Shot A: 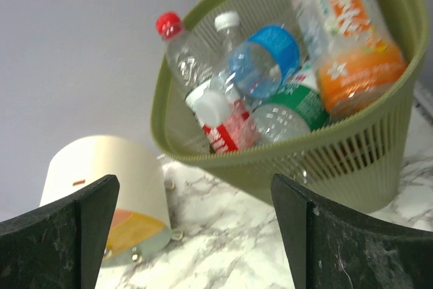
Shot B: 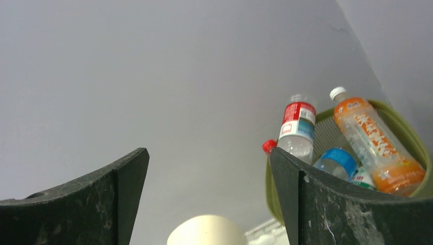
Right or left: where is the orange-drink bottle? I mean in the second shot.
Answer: Right.
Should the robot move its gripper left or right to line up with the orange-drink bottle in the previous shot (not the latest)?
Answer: Right.
